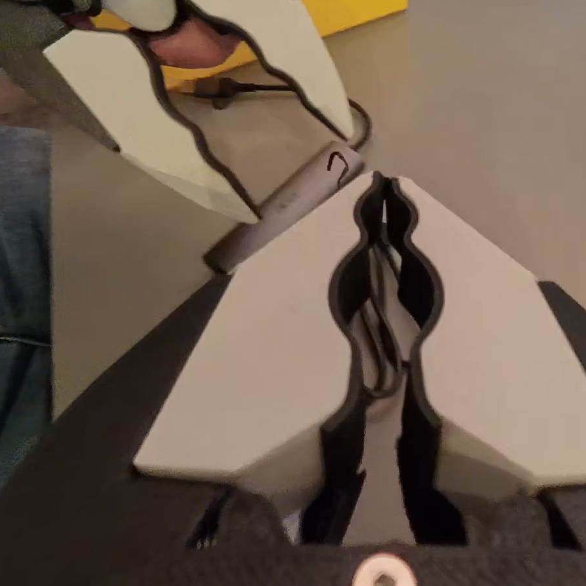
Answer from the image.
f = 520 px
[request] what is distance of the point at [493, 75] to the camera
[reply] Depth: 0.347m.
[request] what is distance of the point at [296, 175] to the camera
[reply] Depth: 0.313m.
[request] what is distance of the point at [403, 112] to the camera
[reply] Depth: 0.348m.
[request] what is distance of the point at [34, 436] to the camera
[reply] Depth: 0.319m.
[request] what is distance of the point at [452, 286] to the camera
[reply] Depth: 0.090m.
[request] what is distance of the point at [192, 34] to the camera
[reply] Depth: 0.227m.
